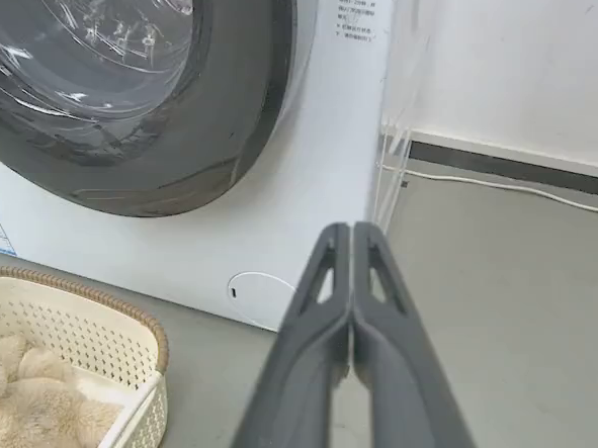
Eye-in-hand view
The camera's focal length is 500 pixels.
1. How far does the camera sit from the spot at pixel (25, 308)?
roughly 63.4 cm
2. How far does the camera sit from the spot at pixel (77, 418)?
roughly 54.4 cm
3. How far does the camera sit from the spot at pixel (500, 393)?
roughly 64.5 cm
